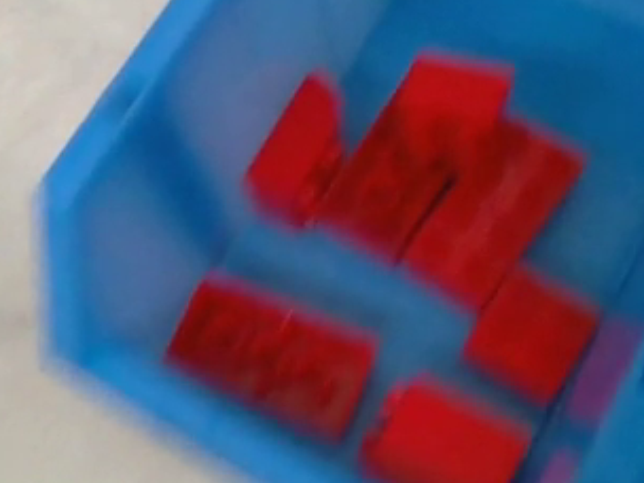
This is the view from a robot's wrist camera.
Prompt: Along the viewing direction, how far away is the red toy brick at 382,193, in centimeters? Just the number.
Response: 28.7

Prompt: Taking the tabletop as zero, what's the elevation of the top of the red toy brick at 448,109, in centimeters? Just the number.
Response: 5.9

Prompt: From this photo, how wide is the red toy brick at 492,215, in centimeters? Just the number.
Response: 3.2

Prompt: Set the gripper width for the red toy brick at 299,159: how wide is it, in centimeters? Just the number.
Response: 2.6

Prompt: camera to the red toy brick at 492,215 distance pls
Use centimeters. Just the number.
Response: 27.9

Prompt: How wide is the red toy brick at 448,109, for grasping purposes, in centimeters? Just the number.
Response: 3.2

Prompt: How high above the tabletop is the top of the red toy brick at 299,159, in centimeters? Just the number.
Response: 3.4

